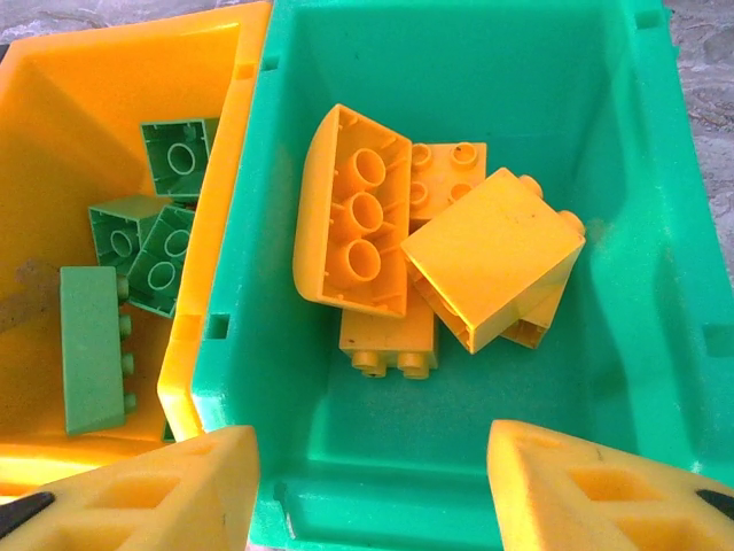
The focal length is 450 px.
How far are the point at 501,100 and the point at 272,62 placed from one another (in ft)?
0.295

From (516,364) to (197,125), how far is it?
6.22 inches

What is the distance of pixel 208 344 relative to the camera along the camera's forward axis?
0.113 meters

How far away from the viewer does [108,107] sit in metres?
0.205

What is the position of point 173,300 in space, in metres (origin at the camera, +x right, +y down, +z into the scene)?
(-0.083, 0.010, 0.190)

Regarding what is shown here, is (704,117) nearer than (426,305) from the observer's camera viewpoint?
No

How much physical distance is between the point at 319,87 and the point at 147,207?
0.103 metres

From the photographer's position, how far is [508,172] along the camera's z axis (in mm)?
128

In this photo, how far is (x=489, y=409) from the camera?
0.539 ft

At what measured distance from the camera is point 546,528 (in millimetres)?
66

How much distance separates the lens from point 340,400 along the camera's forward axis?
6.95 inches

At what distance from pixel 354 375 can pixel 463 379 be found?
0.140 ft

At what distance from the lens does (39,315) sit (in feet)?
0.619

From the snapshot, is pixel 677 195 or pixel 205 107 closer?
pixel 677 195

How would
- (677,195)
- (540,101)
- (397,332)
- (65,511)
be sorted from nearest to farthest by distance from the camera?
(65,511) → (677,195) → (397,332) → (540,101)

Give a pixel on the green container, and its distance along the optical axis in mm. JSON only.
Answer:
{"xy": [642, 230], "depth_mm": 112}

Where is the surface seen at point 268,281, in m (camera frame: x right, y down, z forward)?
(-0.029, 0.002, 0.128)

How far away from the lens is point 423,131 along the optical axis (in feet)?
0.649
